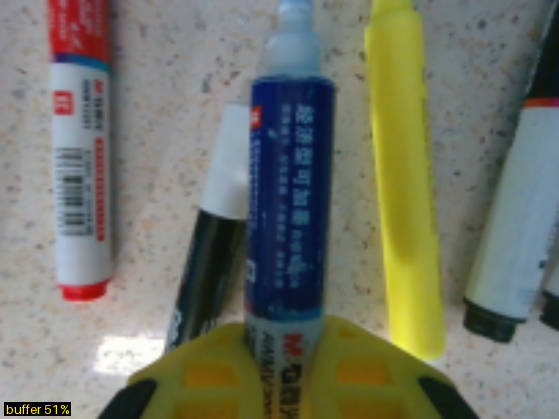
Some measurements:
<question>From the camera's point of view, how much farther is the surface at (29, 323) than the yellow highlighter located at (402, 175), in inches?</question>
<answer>About 1.2 inches.</answer>
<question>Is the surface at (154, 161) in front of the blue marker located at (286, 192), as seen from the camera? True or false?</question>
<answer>false</answer>
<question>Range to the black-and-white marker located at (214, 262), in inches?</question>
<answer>Somewhere near 3.9 inches.</answer>
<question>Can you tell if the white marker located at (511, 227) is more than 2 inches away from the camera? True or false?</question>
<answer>true</answer>
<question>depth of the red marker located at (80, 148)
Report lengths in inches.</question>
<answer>Around 3.8 inches.</answer>
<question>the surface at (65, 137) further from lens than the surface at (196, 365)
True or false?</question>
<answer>true</answer>
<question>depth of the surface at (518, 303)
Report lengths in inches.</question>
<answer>Somewhere near 3.4 inches.</answer>
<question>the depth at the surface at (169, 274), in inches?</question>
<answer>About 4.5 inches.</answer>
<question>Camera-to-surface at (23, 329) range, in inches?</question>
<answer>The surface at (23, 329) sits about 4.8 inches away.</answer>
